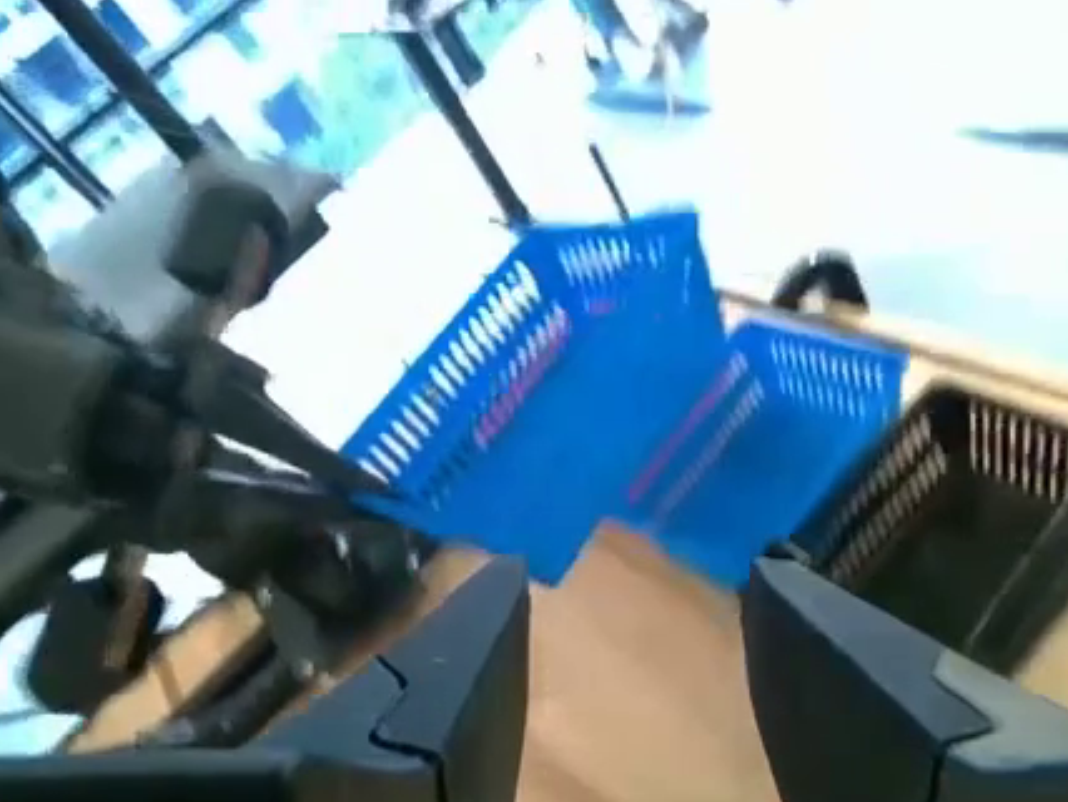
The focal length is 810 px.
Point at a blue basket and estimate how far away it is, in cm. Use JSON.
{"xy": [507, 439], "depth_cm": 37.9}
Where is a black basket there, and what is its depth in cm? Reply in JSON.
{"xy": [926, 530], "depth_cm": 41.6}
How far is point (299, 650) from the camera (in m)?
0.598
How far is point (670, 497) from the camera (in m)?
0.501
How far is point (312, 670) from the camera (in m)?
0.586
